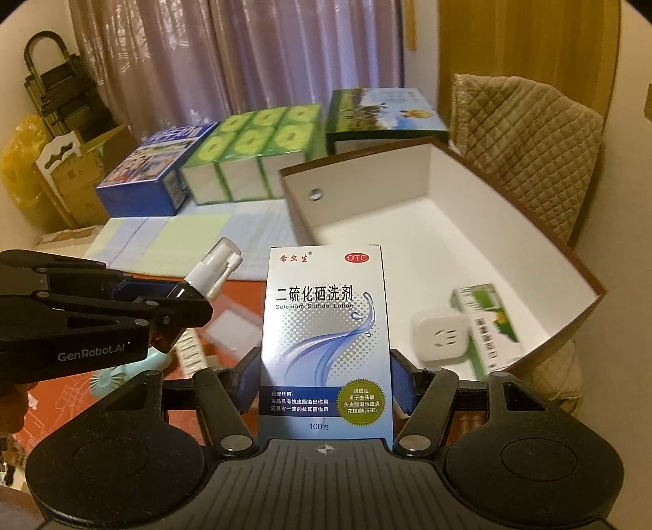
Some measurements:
The camera sees point (369, 274) at a depth of 142 millimeters.
The estimated depth of point (362, 462) from the camera is 52 millimeters.
The distance between the camera and point (424, 220) comes out to 454 millimeters.
In the depth comparison of point (284, 268) and point (113, 410), the closer one is point (113, 410).
The distance between the camera and point (446, 231) comes out to 434 millimeters.
From the lens, point (405, 187) is about 464 millimeters away.
